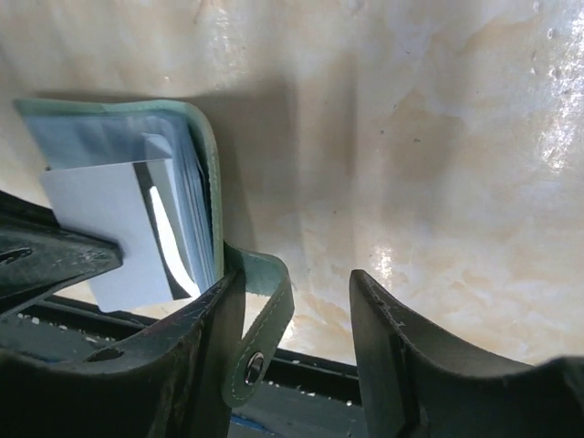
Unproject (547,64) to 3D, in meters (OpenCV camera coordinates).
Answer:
(0.076, -0.046, 0.114)

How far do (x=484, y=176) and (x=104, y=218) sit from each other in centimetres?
15.7

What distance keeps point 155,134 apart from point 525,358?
195 mm

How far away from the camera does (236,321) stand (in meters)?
0.128

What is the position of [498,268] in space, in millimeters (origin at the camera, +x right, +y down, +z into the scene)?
(85, 20, 158)

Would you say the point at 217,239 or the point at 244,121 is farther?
the point at 217,239

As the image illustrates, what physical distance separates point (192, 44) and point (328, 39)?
0.178 ft

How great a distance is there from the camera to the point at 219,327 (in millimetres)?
102

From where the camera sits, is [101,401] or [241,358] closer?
[101,401]

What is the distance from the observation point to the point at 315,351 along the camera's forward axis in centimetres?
23.5

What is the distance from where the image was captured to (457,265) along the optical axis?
16.4 cm

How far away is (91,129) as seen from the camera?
0.601ft

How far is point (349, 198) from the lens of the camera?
16.6 centimetres

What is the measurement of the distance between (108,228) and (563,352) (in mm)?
211

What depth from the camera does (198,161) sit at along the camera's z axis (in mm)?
173

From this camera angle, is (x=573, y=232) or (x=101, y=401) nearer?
(x=101, y=401)

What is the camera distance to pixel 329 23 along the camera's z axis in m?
0.130
